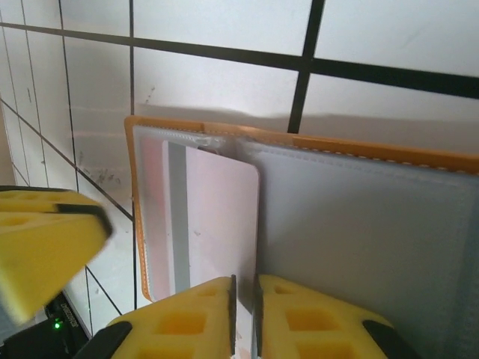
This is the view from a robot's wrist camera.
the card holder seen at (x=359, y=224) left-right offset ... Right: 2.4 cm
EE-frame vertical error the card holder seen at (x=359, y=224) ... Up: 3.5 cm
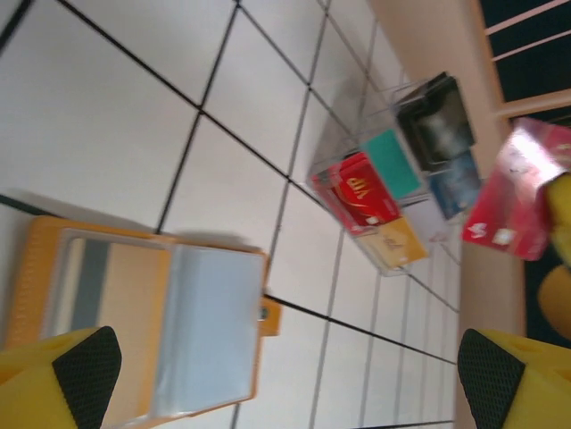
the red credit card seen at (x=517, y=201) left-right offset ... Right: 14.9 cm
